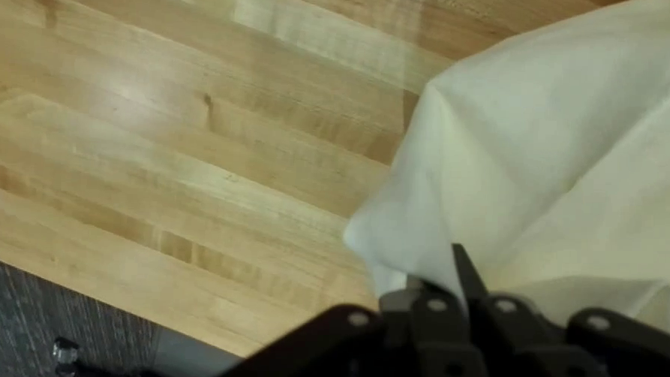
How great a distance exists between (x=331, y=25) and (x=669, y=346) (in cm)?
25.1

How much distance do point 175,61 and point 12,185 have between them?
0.667ft

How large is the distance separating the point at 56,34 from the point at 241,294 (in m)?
0.233

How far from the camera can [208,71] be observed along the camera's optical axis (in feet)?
1.150

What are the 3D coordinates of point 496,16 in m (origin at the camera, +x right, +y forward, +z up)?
(0.084, 0.292, 0.090)

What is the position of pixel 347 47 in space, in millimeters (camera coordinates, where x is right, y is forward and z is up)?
(7, 321, 80)

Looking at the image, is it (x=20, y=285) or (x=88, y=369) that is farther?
(x=88, y=369)

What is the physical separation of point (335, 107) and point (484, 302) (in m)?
0.232

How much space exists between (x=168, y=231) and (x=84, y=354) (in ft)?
7.373

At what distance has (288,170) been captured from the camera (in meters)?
0.377

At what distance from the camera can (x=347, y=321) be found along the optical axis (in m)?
0.115

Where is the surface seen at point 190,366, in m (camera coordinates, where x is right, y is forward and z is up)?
(-0.594, 2.242, -0.734)

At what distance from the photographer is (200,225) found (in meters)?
0.425

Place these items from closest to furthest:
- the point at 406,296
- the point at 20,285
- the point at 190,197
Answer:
the point at 406,296, the point at 190,197, the point at 20,285

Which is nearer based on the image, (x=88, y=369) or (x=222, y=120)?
(x=222, y=120)

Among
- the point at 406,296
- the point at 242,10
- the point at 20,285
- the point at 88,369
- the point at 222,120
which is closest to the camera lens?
the point at 406,296

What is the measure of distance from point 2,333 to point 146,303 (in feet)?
7.657

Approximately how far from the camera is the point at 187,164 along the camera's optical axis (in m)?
0.395

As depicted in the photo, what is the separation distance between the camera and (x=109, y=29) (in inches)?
13.79

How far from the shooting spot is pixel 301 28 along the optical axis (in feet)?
1.053

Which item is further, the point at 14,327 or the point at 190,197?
the point at 14,327

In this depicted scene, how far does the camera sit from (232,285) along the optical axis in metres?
0.455

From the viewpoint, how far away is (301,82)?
340 mm
